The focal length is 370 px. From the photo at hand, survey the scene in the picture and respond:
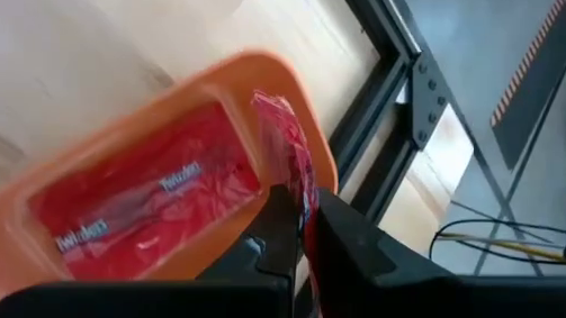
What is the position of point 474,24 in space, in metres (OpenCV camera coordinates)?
(1.100, -0.777, 2.092)

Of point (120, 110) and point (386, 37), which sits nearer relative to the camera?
point (120, 110)

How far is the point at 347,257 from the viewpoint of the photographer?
68mm

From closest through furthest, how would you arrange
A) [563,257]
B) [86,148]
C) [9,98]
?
[86,148] → [9,98] → [563,257]

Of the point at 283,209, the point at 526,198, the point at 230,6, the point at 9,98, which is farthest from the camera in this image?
the point at 526,198

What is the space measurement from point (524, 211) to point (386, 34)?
2999 mm

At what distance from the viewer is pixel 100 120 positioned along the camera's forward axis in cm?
18.5

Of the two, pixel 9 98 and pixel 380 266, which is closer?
pixel 380 266

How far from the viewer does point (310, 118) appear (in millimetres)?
193

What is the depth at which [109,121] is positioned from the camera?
187 millimetres

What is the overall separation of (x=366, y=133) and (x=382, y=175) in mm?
42

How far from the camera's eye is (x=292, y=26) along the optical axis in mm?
250

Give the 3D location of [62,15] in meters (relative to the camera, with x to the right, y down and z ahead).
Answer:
(-0.106, -0.069, 0.169)

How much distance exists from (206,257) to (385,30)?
21.4 cm

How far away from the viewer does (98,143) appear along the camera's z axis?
0.138m

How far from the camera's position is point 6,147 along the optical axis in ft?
0.532

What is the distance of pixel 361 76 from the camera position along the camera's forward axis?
296 mm

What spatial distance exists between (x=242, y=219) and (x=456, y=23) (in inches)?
84.54

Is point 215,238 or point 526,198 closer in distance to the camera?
point 215,238

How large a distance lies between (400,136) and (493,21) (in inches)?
94.35

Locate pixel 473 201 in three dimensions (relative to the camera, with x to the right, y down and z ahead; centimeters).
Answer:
(113.8, 25.5, 222.6)

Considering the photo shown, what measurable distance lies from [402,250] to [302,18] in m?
0.218

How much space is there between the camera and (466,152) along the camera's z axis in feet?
1.335
